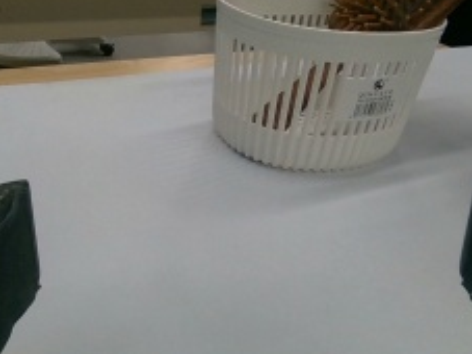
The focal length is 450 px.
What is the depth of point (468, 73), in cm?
52.1
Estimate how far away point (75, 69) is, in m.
0.484
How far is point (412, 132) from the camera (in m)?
0.384
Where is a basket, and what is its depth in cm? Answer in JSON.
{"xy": [317, 86], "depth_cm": 27.6}
